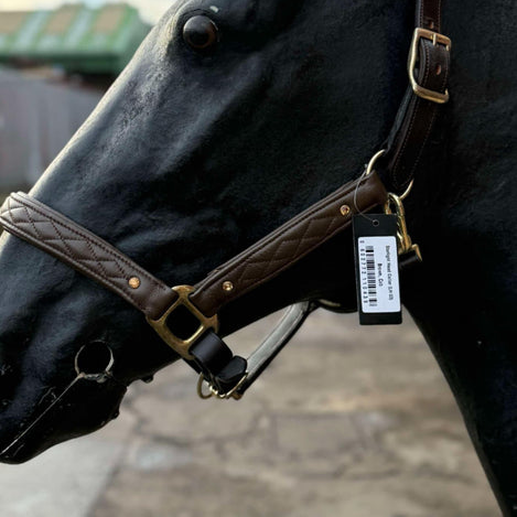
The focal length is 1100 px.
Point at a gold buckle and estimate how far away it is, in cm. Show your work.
Position in the image: (194, 311)
Endpoints: (179, 355), (191, 286)
Span in the image = √((191 - 179)² + (355 - 286)²) = 70 px
Actual span ≈ 6.1 cm
Distance = focal length × actual span / span in the image = 1100 × 6.1 / 70 = 95.9 cm
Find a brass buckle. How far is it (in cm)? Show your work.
Position in the image: (413, 60)
Endpoints: (422, 28), (428, 99)
Span in the image = √((428 - 422)² + (99 - 28)²) = 71 px
Actual span ≈ 6.1 cm
Distance = focal length × actual span / span in the image = 1100 × 6.1 / 71 = 94.5 cm
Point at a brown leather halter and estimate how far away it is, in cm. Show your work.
Position in the image: (284, 236)
Endpoints: (148, 315), (448, 46)
Span in the image = √((448 - 148)² + (315 - 46)²) = 403 px
Actual span ≈ 34.8 cm
Distance = focal length × actual span / span in the image = 1100 × 34.8 / 403 = 95.0 cm
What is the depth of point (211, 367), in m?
0.95
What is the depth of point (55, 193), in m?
0.98
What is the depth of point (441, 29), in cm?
96.1
